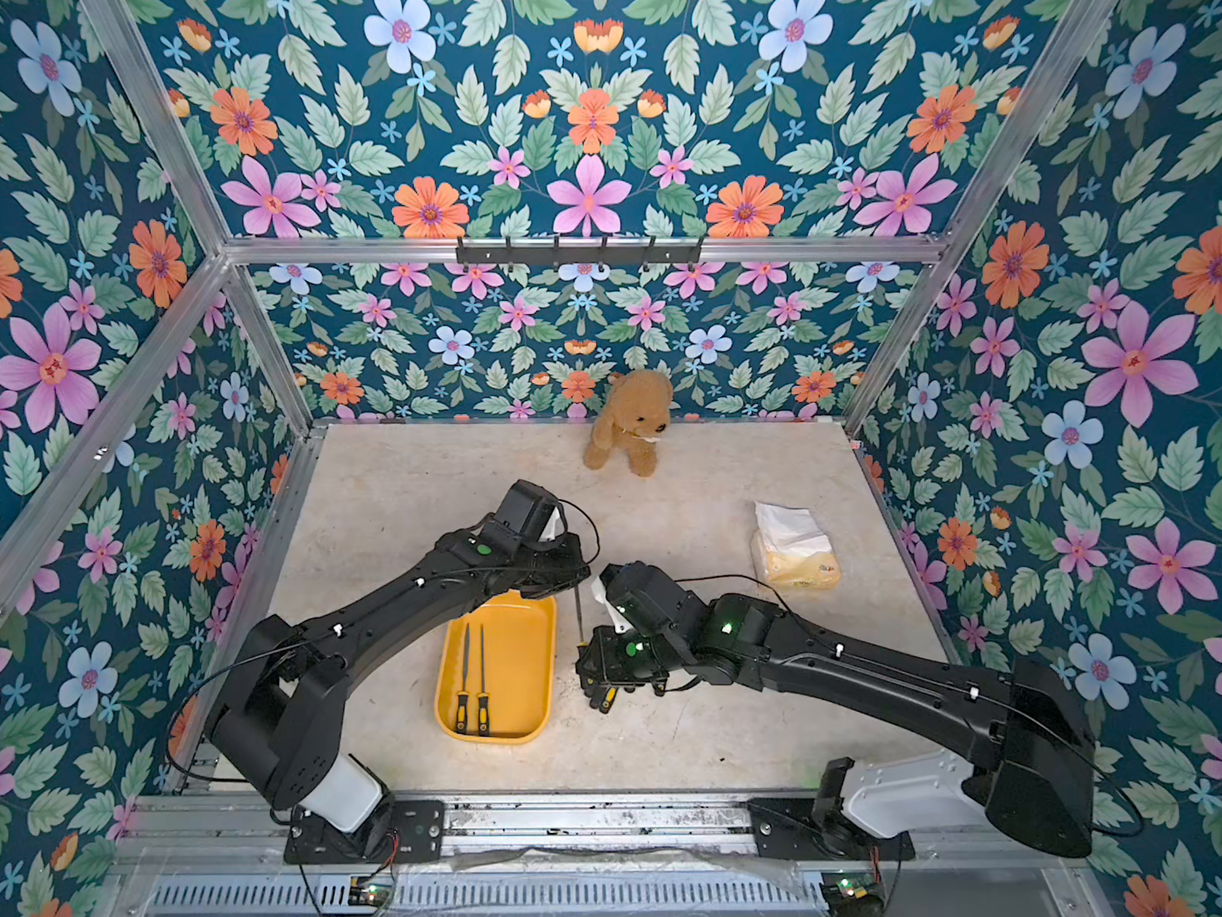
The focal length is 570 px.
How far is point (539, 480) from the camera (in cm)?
114.1
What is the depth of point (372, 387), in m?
1.197
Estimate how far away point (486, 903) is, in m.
0.709
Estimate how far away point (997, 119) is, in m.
0.820
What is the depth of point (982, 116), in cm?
81.3
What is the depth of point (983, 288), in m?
0.897
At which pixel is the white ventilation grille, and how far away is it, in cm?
(168, 896), 71.4 cm
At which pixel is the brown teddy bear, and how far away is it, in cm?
(634, 418), 101.8 cm
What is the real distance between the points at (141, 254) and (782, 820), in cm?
114.3
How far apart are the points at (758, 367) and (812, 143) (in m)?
0.427
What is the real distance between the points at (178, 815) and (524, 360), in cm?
91.0
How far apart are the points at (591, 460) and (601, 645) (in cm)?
52.4
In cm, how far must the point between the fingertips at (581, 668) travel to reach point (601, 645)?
10.9
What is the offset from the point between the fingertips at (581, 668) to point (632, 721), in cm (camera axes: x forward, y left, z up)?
8.8, -8.0, -10.8
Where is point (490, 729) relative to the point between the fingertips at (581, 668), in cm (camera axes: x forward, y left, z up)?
7.0, 12.8, -11.2
